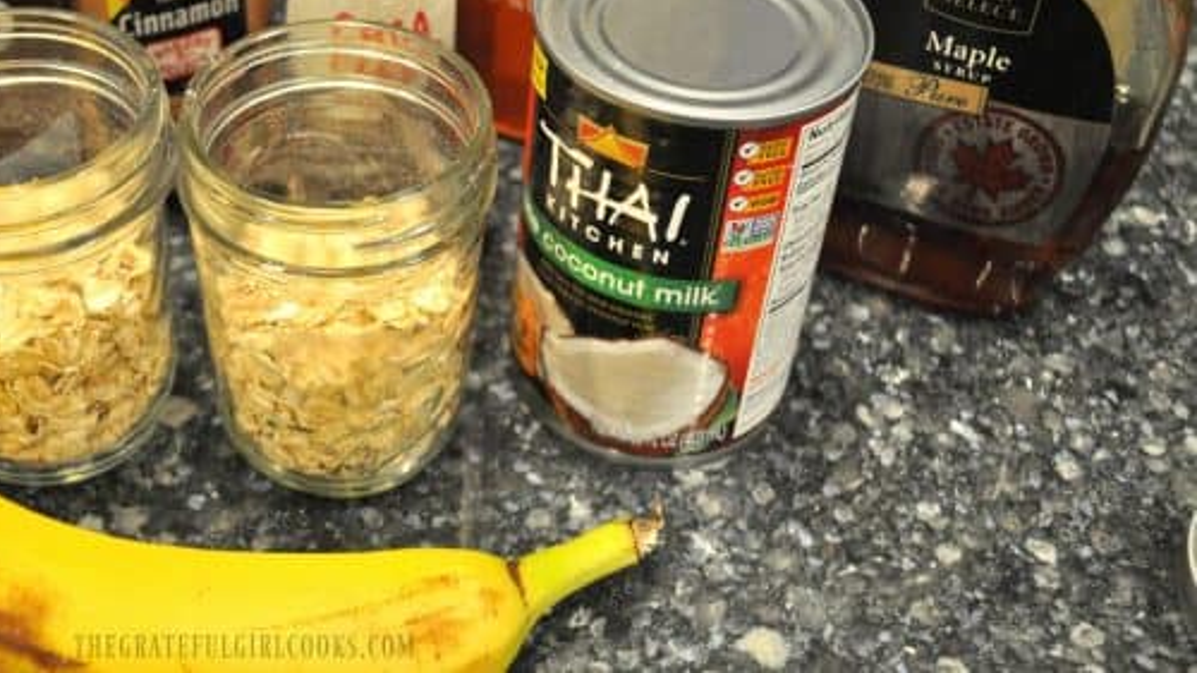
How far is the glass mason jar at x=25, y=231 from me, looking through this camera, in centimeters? Somewhere near 57.8 cm.
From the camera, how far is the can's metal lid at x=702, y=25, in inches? 23.3 in or so.
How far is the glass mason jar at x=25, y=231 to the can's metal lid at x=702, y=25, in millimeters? I get 159 mm.
